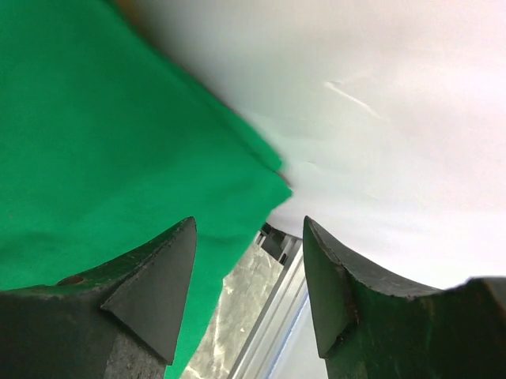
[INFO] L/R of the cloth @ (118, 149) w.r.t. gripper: left
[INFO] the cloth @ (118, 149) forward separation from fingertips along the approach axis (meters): 0.030
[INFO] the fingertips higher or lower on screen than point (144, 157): lower
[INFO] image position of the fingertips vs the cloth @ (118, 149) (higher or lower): lower
